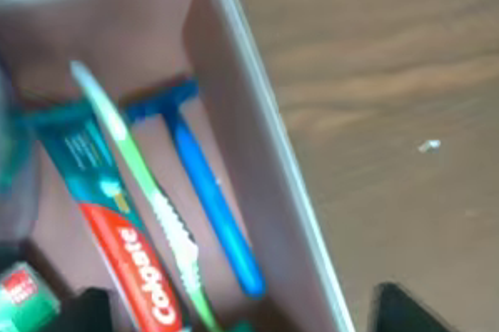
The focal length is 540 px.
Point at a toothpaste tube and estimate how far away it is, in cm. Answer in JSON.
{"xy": [67, 129], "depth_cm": 25.9}
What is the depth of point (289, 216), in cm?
21.0
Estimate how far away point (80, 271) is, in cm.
26.1
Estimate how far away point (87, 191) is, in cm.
25.0
